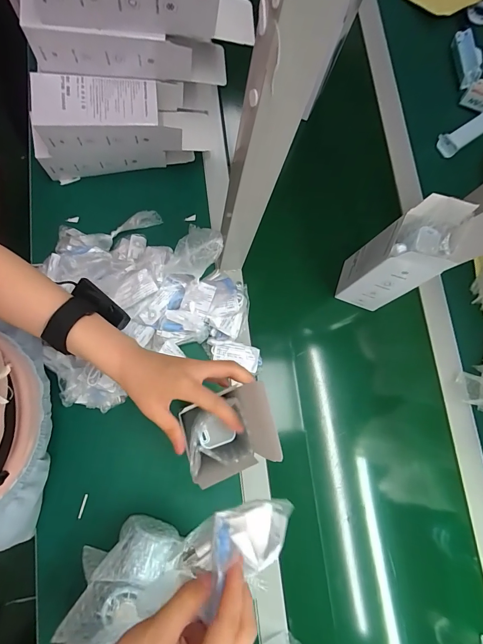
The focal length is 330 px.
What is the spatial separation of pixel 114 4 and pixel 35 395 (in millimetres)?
438

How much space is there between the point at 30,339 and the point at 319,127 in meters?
0.686

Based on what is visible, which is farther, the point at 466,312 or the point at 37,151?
the point at 466,312

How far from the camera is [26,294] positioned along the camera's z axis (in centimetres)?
30.9

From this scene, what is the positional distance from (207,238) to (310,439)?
0.349 m

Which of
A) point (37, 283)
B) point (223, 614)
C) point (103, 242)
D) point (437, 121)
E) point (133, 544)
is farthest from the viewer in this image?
point (437, 121)

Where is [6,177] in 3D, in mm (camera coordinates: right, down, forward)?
(-981, -590, 1325)

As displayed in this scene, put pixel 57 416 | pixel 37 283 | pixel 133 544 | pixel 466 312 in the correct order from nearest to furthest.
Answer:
pixel 37 283 < pixel 133 544 < pixel 57 416 < pixel 466 312

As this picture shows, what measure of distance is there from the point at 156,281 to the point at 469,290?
52.0cm

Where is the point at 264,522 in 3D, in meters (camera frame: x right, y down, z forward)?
(0.017, 0.158, 0.251)

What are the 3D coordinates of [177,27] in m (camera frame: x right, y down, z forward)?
(-0.076, -0.330, 0.390)

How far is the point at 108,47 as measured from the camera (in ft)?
1.330

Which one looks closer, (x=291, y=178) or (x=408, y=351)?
(x=291, y=178)

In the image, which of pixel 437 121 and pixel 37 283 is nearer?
pixel 37 283

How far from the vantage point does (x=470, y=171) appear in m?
0.687

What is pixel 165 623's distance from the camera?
202 mm

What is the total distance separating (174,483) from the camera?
46.3 centimetres

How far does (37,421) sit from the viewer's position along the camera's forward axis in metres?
0.363

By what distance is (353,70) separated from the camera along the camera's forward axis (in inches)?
26.97

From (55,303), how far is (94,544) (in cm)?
35.0

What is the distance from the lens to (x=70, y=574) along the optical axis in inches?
16.17

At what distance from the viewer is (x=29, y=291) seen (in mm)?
310

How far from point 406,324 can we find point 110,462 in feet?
2.255
